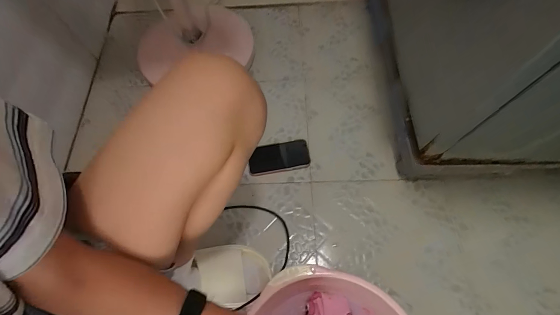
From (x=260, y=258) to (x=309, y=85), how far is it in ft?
1.499

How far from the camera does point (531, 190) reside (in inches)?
24.87

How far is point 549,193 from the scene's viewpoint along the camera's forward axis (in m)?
0.626

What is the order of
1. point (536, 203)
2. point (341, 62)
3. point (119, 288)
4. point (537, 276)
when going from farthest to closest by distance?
1. point (341, 62)
2. point (536, 203)
3. point (537, 276)
4. point (119, 288)

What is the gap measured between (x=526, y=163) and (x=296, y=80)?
54.5 centimetres

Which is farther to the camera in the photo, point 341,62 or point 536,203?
point 341,62

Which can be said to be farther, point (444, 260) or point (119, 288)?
point (444, 260)

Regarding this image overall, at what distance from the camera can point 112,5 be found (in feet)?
2.655

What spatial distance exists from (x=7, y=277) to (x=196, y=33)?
0.651m

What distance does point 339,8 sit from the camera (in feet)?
2.852

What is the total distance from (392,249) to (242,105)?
0.486 metres

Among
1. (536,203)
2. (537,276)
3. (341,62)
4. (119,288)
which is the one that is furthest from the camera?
(341,62)

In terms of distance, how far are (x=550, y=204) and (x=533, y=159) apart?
0.145 metres

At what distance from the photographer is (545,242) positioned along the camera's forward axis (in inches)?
22.89

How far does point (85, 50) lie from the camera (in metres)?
0.747

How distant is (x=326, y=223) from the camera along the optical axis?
625 millimetres

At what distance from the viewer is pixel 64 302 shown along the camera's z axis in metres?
0.269

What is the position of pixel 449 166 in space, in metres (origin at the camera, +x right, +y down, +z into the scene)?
(0.352, 0.018, 0.592)

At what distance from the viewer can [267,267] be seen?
57.1 cm

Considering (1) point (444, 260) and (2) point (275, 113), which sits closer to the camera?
(1) point (444, 260)

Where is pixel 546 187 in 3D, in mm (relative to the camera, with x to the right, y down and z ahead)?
(590, 67, 631)

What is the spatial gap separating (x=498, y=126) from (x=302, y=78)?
18.26 inches

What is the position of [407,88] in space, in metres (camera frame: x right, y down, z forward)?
(0.284, -0.155, 0.636)
